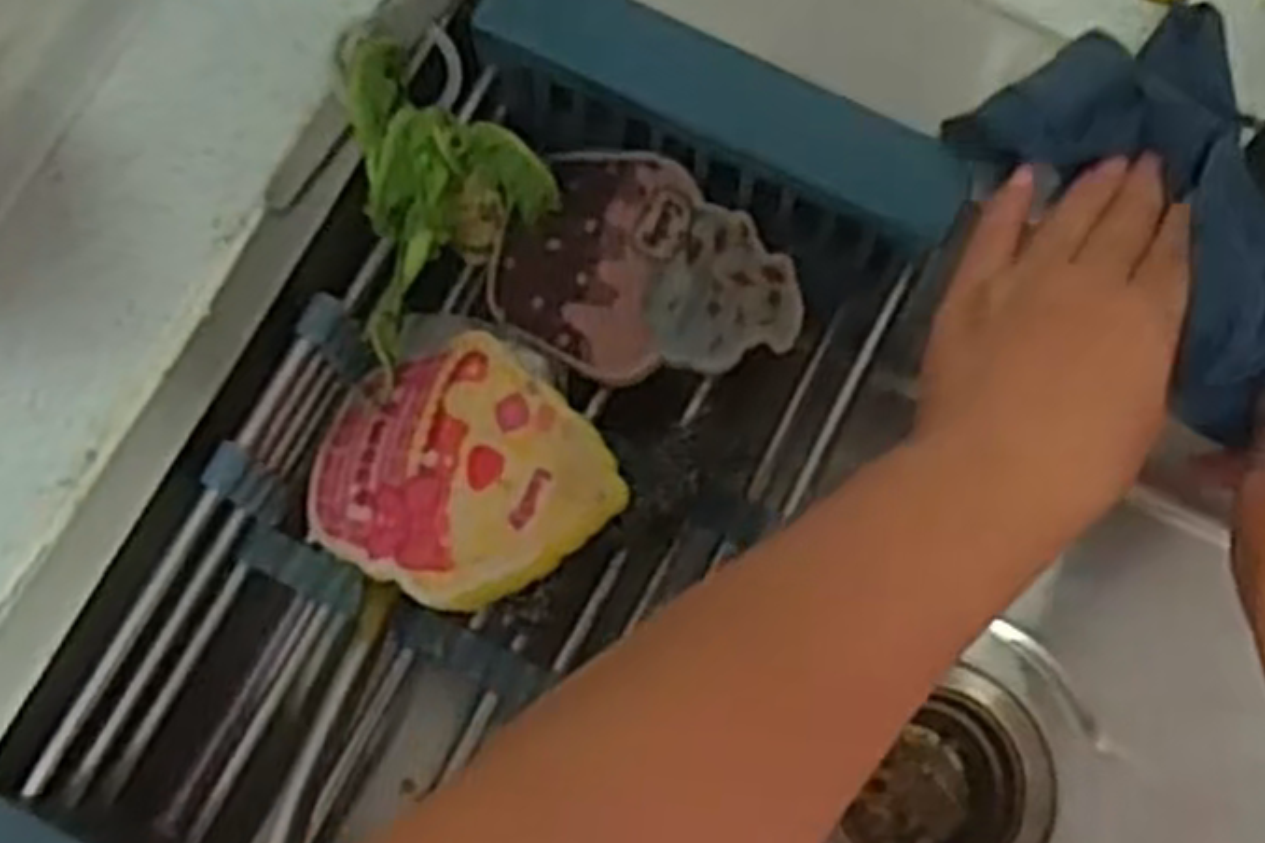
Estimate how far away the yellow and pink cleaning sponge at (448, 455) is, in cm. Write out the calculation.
Edge pixels: (314, 542), (538, 357)
Real size ≈ 10.4 cm
Size in the image = √((538 - 314)² + (542 - 357)²) = 291 px
Focal length ≈ 1450 px
Depth = focal length · real size / size in the image = 1450 · 10.4 / 291 = 51.8 cm
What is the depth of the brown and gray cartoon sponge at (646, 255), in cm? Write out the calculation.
Edge pixels: (487, 292), (803, 294)
Real size ≈ 12.4 cm
Size in the image = √((803 - 487)² + (294 - 292)²) = 316 px
Depth = focal length · real size / size in the image = 1450 · 12.4 / 316 = 56.9 cm
